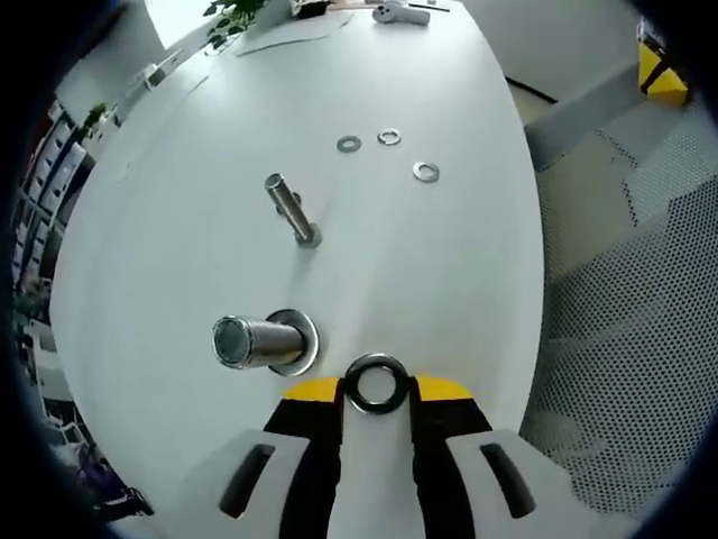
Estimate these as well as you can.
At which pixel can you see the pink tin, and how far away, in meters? Not in view.
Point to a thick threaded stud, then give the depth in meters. (249, 340), 0.068 m
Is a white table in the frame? Yes.
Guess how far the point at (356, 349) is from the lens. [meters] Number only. 0.128
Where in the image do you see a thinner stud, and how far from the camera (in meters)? (288, 207), 0.107 m
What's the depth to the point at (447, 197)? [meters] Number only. 0.155
